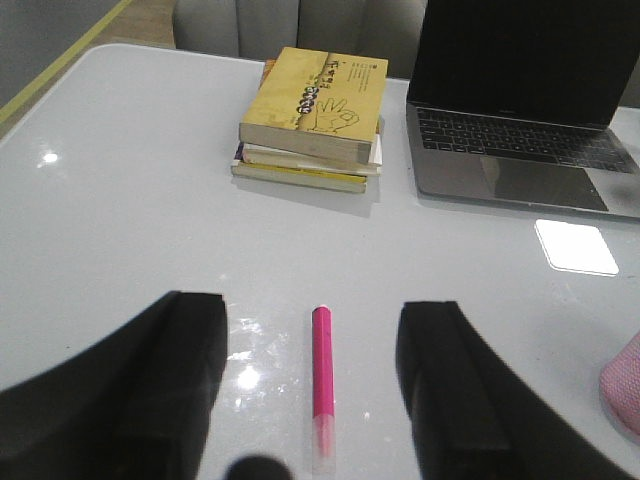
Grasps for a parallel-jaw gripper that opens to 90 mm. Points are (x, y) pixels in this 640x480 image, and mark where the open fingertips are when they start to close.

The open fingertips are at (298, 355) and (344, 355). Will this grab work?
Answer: Yes

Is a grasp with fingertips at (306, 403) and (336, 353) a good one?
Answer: No

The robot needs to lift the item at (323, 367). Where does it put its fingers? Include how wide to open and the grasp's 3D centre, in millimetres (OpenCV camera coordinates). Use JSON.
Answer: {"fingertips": [[299, 371], [345, 373]], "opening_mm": 36, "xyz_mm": [1, 119, 380]}

